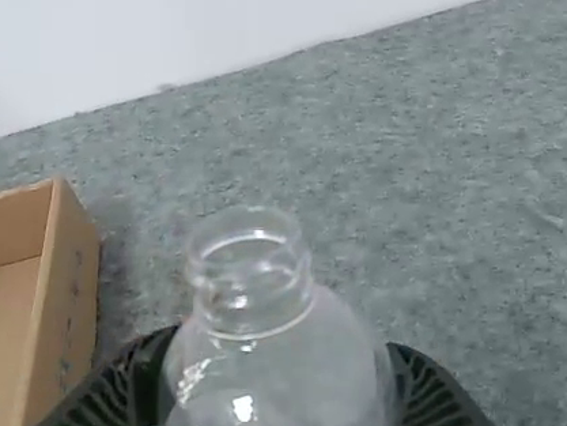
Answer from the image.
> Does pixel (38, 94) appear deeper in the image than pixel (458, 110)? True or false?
True.
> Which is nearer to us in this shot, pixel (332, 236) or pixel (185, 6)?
Pixel (332, 236).
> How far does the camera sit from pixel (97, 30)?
Approximately 49 cm.
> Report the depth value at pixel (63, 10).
Approximately 47 cm.
